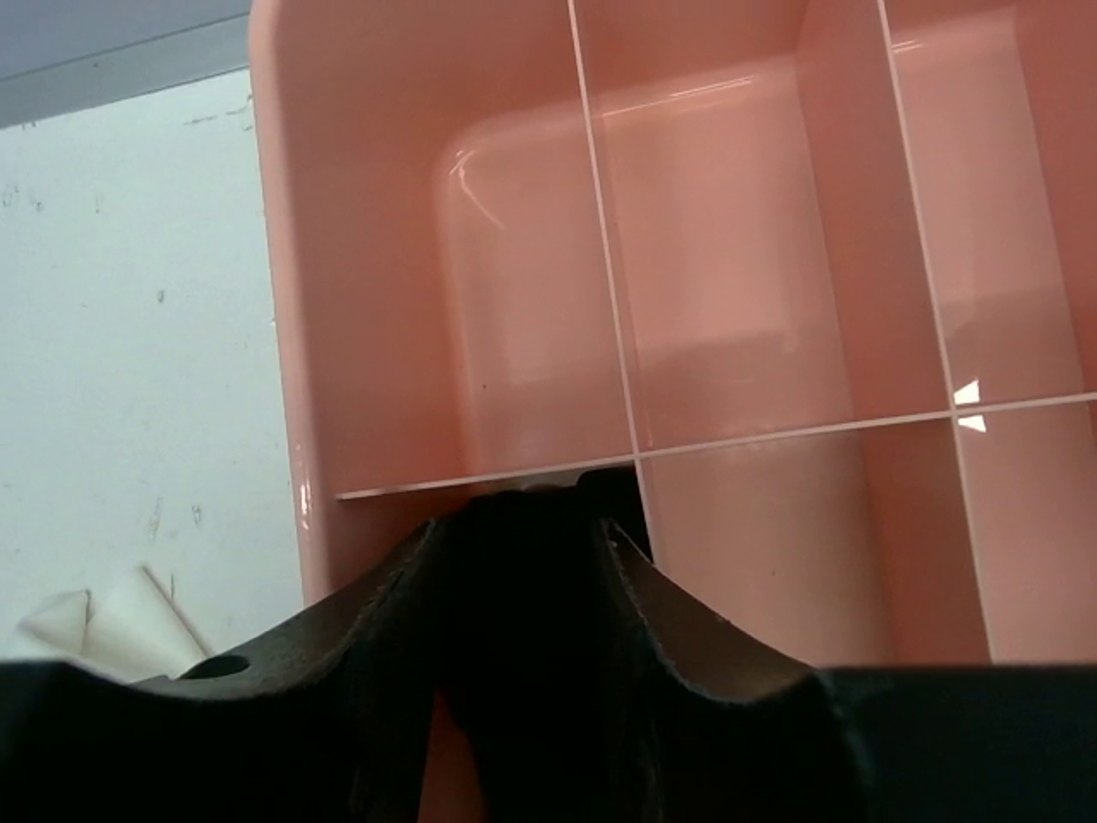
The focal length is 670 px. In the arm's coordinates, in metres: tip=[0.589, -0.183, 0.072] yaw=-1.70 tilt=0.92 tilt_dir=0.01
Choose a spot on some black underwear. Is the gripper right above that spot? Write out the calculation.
Black underwear: at (523, 592)
Going straight down, the gripper lands at: (550, 516)
Offset right in the picture ≈ -0.005 m
Offset up in the picture ≈ -0.020 m
Picture right, in the arm's axes = (cos(yaw), sin(yaw)) = (cos(-1.70), sin(-1.70)) = (-0.129, -0.992)
Picture up, in the arm's axes = (-sin(yaw), cos(yaw)) = (0.992, -0.129)
Move = offset right × picture right + offset up × picture up = -0.005 × (-0.129, -0.992) + (-0.020) × (0.992, -0.129) = (-0.019, 0.008) m
New position = tip + move = (0.589, -0.183) + (-0.019, 0.008) = (0.570, -0.175) m
Length of the move = √((-0.019)² + 0.008²) = 0.021 m
Lined up (within 0.02 m)? 0.021 ≥ 0.02, so no
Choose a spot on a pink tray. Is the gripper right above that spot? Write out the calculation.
Pink tray: at (343, 343)
Going straight down, the gripper lands at: (550, 516)
Offset right in the picture ≈ -0.036 m
Offset up in the picture ≈ 0.040 m
Picture right, in the arm's axes = (cos(yaw), sin(yaw)) = (cos(-1.70), sin(-1.70)) = (-0.129, -0.992)
Picture up, in the arm's axes = (-sin(yaw), cos(yaw)) = (0.992, -0.129)
Move = offset right × picture right + offset up × picture up = -0.036 × (-0.129, -0.992) + 0.040 × (0.992, -0.129) = (0.044, 0.031) m
New position = tip + move = (0.589, -0.183) + (0.044, 0.031) = (0.633, -0.152) m
Length of the move = √(0.044² + 0.031²) = 0.054 m
Lined up (within 0.02 m)? 0.054 ≥ 0.02, so no
